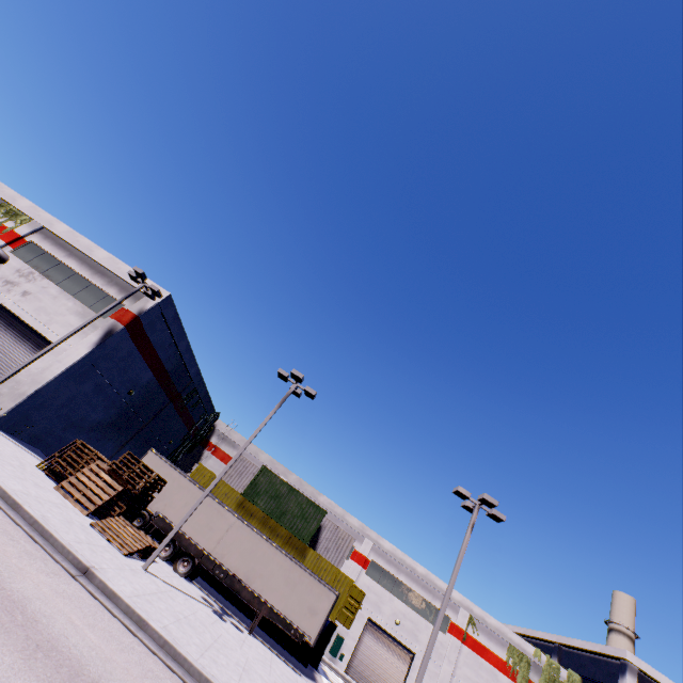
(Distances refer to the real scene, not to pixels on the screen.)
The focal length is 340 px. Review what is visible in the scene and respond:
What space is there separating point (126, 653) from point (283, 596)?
49.2ft

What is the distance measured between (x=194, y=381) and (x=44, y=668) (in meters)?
27.2

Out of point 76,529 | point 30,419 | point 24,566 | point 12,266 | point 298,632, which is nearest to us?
point 24,566

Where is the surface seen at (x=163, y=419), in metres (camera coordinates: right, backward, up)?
(-15.82, -30.41, -6.98)

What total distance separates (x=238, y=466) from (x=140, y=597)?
2048 cm

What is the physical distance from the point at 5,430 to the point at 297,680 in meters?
18.7

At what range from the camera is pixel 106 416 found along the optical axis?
23672 millimetres

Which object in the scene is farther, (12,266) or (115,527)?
(12,266)

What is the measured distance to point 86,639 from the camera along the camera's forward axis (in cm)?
679

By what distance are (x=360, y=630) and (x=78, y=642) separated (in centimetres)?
3345

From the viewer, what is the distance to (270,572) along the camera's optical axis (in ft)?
67.2

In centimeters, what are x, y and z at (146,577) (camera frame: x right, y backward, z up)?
(-704, -1234, -854)

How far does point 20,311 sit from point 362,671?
38.8 meters

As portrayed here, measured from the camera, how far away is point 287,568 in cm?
2070

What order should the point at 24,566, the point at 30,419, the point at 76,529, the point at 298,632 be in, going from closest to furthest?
the point at 24,566, the point at 76,529, the point at 298,632, the point at 30,419

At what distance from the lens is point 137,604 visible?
938 centimetres

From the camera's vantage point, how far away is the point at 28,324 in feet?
65.2

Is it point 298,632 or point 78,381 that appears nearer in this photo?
point 298,632

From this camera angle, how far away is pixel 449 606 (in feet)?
110

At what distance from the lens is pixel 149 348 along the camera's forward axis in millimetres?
23844

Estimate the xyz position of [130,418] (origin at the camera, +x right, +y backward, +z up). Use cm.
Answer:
(-1616, -2619, -593)

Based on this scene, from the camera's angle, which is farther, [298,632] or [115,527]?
[298,632]

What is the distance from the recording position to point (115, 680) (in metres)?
6.29
